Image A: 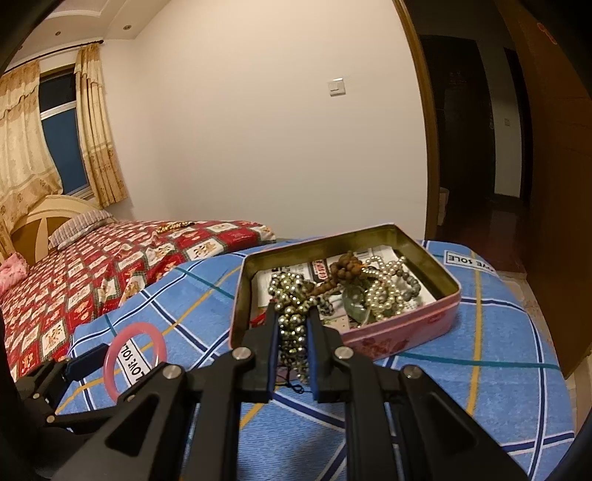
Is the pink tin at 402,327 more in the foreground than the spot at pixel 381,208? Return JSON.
{"value": true}

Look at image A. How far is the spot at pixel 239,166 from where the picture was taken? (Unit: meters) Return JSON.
{"value_m": 1.489}

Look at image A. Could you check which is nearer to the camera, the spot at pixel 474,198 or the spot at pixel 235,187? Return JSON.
{"value": "spot at pixel 235,187"}

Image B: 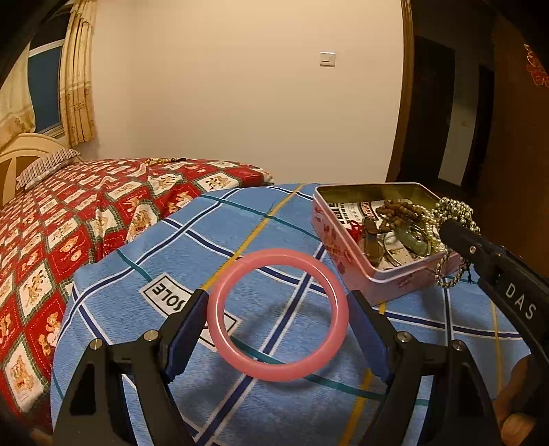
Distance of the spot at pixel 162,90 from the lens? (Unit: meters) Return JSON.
{"value_m": 1.236}

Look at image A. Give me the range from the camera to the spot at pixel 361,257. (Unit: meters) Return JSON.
{"value_m": 0.289}

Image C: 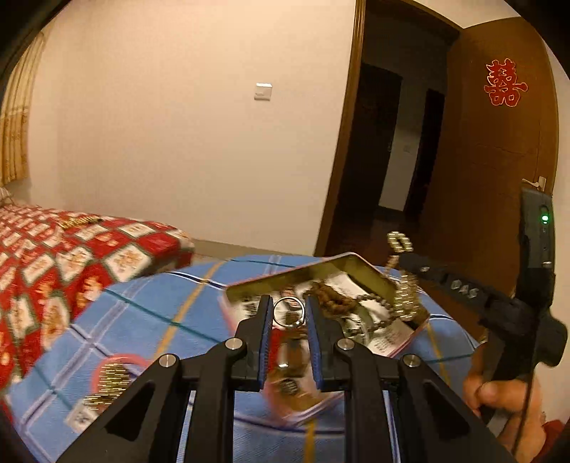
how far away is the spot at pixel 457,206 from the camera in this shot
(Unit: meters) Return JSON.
{"value_m": 1.001}

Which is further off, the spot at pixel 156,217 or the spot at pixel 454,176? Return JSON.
{"value": "spot at pixel 156,217"}

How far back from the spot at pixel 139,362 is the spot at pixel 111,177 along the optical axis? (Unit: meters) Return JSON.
{"value_m": 0.990}

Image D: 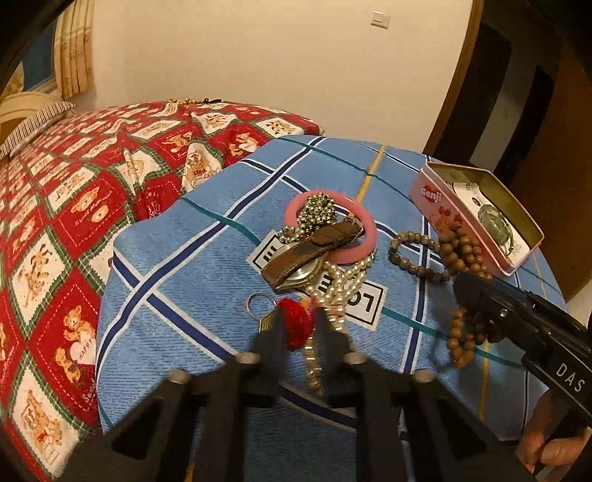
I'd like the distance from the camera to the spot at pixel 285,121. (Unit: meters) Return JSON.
{"value_m": 0.373}

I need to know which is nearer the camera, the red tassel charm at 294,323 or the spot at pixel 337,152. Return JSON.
{"value": "red tassel charm at 294,323"}

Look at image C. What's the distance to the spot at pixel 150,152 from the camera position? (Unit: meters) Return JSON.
{"value_m": 1.096}

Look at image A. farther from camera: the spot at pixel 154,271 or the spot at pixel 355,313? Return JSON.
{"value": "spot at pixel 154,271"}

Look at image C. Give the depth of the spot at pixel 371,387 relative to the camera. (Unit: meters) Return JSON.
{"value_m": 0.055}

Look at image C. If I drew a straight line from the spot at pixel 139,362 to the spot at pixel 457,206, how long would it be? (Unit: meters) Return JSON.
{"value_m": 1.475}

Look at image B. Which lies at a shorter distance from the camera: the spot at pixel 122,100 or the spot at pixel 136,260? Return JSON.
{"value": "spot at pixel 136,260"}

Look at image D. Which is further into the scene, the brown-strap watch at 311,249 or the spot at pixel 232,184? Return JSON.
{"value": "spot at pixel 232,184"}

